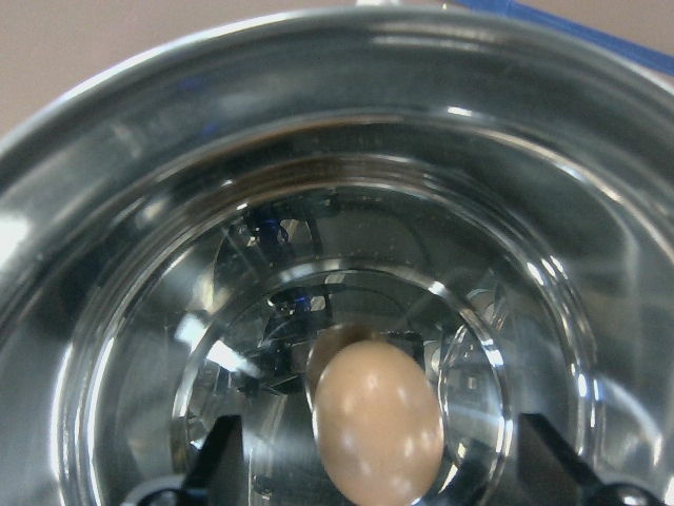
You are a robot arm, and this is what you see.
The real-world distance between point (x=152, y=320) and point (x=481, y=266) is approximately 118 mm.
Seen from the camera, point (x=152, y=320) lies at a depth of 164 mm.
Checking point (x=519, y=31) against point (x=151, y=397), the farther from the camera turns out to be point (x=151, y=397).
From the viewpoint of this photo, point (x=588, y=322) is 170 mm away.
